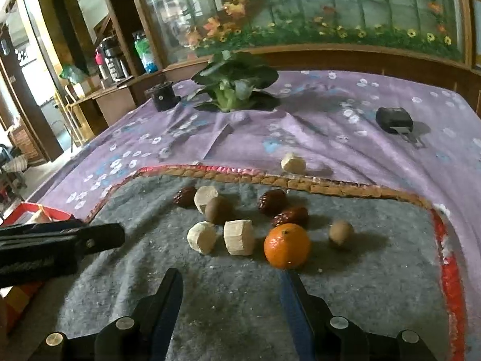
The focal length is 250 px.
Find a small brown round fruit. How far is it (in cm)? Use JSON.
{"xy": [219, 210], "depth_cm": 22.4}
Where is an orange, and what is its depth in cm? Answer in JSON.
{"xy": [286, 247], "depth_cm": 16.8}
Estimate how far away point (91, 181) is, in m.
0.397
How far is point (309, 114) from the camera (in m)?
0.369
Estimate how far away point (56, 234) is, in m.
0.121
